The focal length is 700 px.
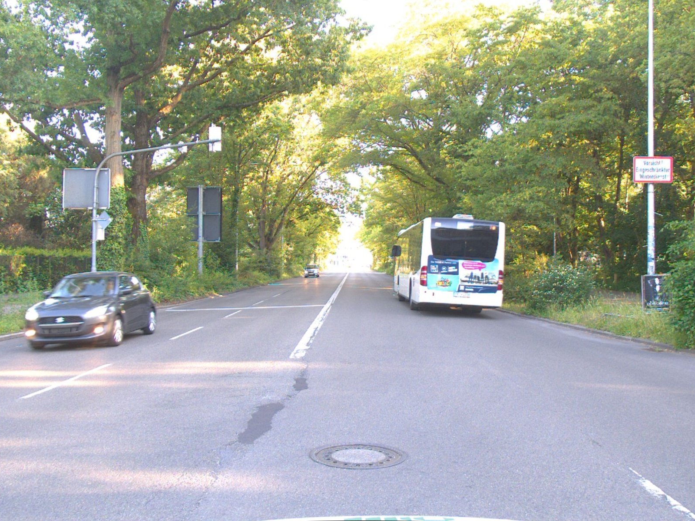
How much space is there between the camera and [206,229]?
133 ft

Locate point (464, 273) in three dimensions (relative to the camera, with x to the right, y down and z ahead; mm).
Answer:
(3402, 354, 20375)

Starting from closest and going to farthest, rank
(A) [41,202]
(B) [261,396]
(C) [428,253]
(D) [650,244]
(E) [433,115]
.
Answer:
(B) [261,396] < (C) [428,253] < (D) [650,244] < (E) [433,115] < (A) [41,202]

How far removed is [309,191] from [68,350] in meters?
65.6

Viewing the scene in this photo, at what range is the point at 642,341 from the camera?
49.9ft

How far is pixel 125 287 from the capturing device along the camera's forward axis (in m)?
16.2

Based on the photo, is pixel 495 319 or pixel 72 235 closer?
pixel 495 319

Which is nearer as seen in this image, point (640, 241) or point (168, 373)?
point (168, 373)

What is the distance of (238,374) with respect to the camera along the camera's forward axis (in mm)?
10066

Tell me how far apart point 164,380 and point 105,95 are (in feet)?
77.8

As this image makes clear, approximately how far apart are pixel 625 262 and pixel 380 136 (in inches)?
600

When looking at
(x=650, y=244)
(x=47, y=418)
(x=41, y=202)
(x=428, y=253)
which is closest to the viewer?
(x=47, y=418)

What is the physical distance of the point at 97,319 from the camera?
1441cm

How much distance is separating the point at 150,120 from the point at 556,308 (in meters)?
19.2

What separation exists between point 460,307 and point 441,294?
294 cm

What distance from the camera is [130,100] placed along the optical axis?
31913 millimetres

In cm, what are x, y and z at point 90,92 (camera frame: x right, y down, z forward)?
(-940, -587, 2585)

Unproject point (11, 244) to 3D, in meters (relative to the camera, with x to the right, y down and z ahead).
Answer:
(-19.06, -0.88, 40.23)

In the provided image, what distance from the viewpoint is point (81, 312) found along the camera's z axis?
46.5ft

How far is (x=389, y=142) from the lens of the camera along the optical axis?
4005cm

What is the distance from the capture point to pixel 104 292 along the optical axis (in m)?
16.4

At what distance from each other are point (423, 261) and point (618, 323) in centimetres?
598

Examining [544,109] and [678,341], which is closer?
[678,341]
